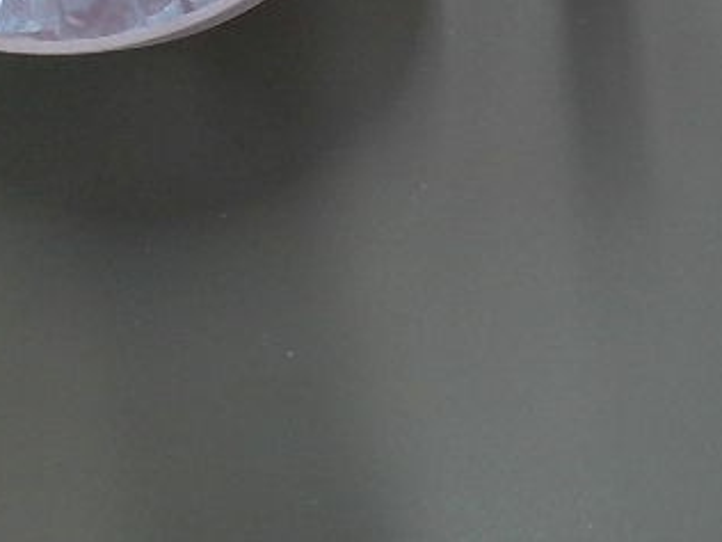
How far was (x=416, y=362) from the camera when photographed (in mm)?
386

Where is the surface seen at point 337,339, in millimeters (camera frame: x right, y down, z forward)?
(-8, 24, 388)

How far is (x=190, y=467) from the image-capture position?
395 millimetres

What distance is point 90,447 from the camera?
0.398 m

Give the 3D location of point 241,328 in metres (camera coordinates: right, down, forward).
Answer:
(-0.042, 0.020, 0.391)

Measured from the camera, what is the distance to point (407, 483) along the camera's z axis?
1.274 ft

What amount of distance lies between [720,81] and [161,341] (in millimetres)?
224

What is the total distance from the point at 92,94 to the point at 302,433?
144 mm

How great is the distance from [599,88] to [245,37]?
13.1 centimetres

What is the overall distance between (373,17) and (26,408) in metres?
0.187

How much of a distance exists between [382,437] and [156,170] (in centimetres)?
12.6

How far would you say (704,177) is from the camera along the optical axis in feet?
1.226

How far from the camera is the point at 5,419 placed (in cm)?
40.0

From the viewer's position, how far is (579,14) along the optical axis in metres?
0.375

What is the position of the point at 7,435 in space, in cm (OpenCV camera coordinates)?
(-12.4, 5.7, 40.0)

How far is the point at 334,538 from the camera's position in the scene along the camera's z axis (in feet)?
1.285

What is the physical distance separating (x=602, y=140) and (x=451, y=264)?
0.233 ft

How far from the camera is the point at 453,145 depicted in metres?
0.381
